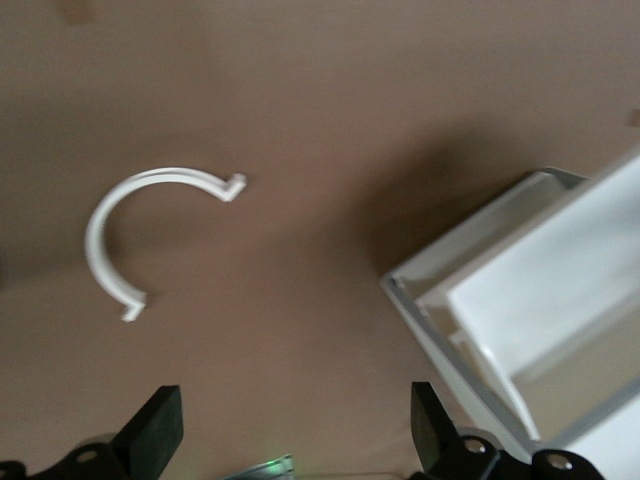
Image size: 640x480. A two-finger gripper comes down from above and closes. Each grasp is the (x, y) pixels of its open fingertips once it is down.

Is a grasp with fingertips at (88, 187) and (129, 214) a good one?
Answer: Yes

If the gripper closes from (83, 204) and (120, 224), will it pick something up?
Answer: Yes

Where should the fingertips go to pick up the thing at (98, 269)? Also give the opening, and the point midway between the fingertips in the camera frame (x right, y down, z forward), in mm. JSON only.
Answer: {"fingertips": [[92, 192], [125, 212]], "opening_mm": 33, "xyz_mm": [-209, -41, 377]}

